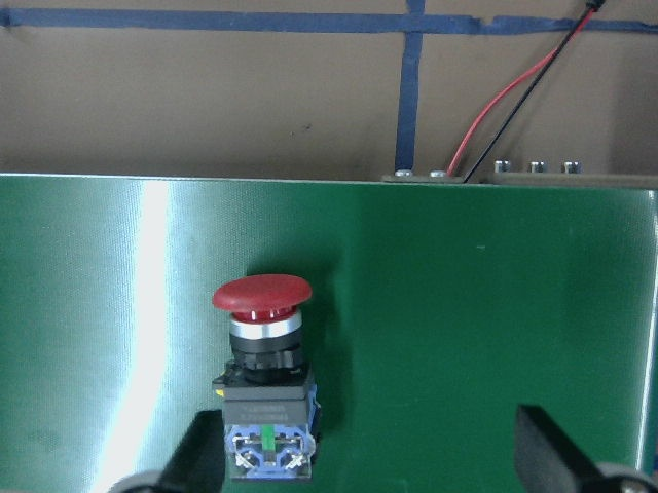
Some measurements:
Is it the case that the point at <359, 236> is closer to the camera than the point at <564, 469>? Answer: nope
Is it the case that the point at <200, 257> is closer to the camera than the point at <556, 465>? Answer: nope
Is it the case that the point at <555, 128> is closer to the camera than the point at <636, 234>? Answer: nope
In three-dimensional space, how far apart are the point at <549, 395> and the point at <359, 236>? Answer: 0.107 m
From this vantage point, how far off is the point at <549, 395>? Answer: 0.205 m
